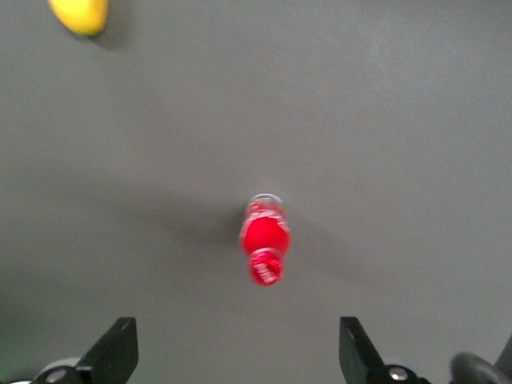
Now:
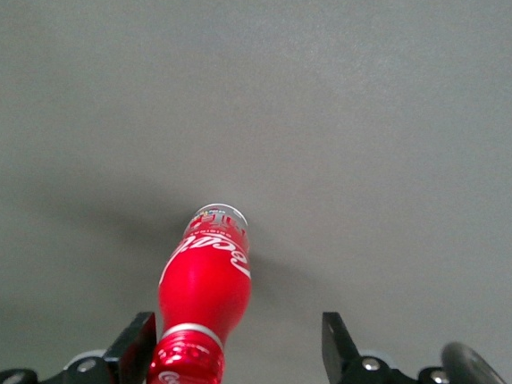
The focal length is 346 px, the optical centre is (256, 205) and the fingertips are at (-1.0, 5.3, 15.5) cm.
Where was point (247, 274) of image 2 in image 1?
[290, 233]
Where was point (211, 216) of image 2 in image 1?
[263, 201]
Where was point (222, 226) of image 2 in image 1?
[272, 206]
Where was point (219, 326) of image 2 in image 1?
[280, 250]
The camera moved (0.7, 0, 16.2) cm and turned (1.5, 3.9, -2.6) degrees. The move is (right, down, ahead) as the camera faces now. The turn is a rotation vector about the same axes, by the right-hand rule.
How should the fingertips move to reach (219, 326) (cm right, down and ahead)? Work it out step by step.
Match in image 1: (280, 250)
Lens distortion: small
Corrected for the turn = (280, 250) rotated by (-1.5, -3.9, 2.6) degrees = (254, 260)
Parallax in y = 260 - 326 = -66 px
Pixels from centre = 260 - 205 = 55 px
Depth = (focal length · move down - pixels from centre · move ahead) / parallax = (346 · 0 - 55 · 16.2) / (-66) = (0 - 891) / (-66) = -891 / (-66) = 13.5 cm
Right of the camera = (x - centre x) · depth / focal length = (219 - 256) · 13.5 / 346 = -1.4 cm
Down from the camera = (y - centre y) · depth / focal length = (326 - 205) · 13.5 / 346 = 4.7 cm
From the fingertips = (right, down, depth) - fingertips = (-1.4, 4.7, 13.5) - (-1.0, 5.3, 15.5) = (-0.4, -0.6, -2.0) cm
Between the fingers? yes
